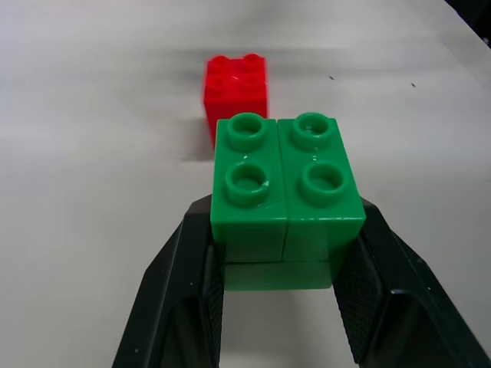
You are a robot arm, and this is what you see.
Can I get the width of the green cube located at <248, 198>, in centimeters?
Approximately 1.6 centimeters.

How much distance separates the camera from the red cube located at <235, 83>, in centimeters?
Maybe 14.0 centimeters.

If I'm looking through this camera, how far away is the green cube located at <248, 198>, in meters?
Somewhere near 0.066 meters.

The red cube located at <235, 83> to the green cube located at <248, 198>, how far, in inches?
Just about 3.5 inches.

